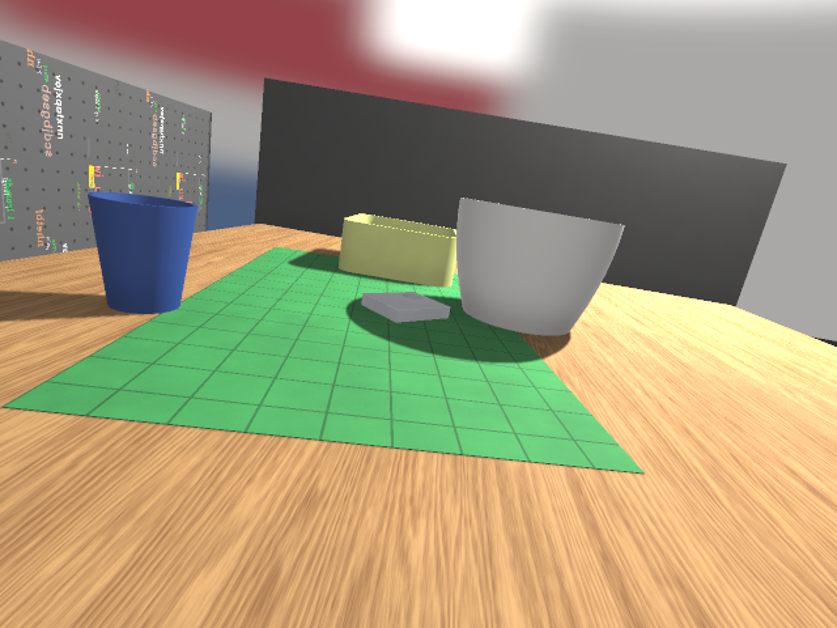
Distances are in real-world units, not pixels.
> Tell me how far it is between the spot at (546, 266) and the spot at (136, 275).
13.9 in
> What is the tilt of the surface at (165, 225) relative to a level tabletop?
83°
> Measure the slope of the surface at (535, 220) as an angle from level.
88°
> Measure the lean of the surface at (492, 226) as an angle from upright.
5°
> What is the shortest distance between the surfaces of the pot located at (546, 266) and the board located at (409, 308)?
1.2 in
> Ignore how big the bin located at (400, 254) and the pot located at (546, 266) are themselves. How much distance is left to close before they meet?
2.1 in
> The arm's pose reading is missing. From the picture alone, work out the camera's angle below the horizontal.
15°
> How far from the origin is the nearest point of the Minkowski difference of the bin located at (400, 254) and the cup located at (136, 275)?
10.5 in
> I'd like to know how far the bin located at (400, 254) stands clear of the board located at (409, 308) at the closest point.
4.5 in
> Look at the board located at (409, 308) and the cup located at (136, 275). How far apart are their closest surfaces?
6.7 in
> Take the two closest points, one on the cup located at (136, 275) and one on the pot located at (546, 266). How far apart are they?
10.2 in
